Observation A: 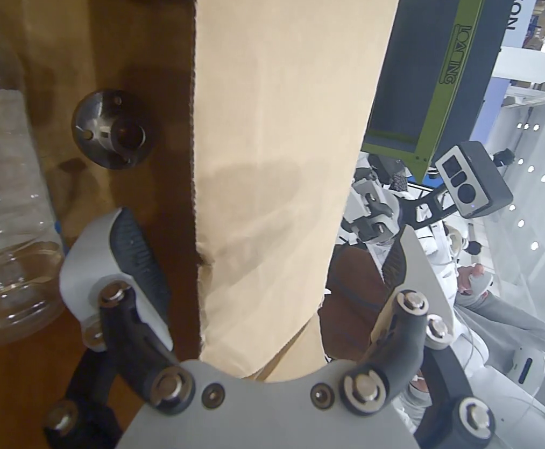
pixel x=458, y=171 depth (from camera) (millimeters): 231
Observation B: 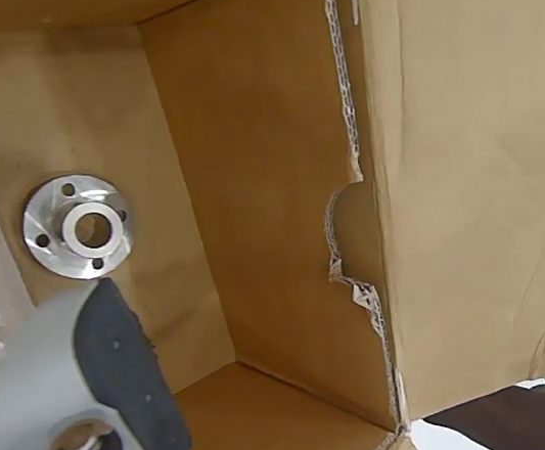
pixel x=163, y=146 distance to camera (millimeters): 301
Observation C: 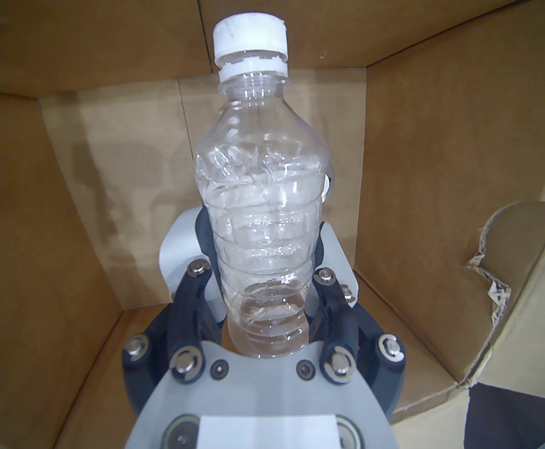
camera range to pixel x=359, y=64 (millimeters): 178
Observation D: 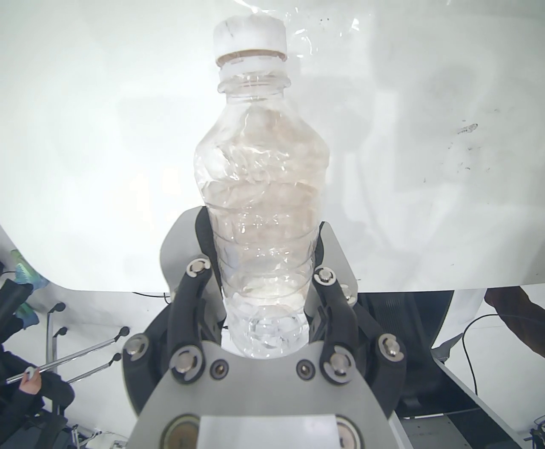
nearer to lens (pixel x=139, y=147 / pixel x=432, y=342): pixel x=139, y=147
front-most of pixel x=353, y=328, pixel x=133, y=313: pixel x=353, y=328
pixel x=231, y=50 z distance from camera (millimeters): 81
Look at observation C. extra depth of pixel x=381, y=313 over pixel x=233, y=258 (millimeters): 98
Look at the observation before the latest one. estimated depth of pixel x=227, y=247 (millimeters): 109
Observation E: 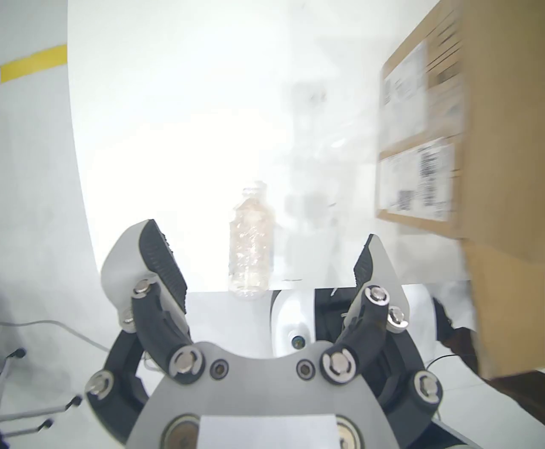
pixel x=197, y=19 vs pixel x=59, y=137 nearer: pixel x=197, y=19
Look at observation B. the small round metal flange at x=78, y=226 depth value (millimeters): 267
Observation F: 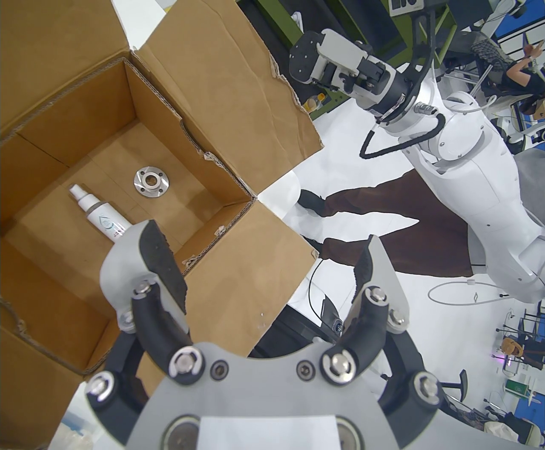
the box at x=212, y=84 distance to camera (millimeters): 239
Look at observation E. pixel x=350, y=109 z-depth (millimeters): 309
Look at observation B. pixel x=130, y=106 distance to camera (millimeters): 289
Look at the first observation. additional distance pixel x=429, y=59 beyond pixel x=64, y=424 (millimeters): 1008
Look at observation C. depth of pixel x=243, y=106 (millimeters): 96
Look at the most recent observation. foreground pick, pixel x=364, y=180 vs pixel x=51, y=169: pixel x=51, y=169
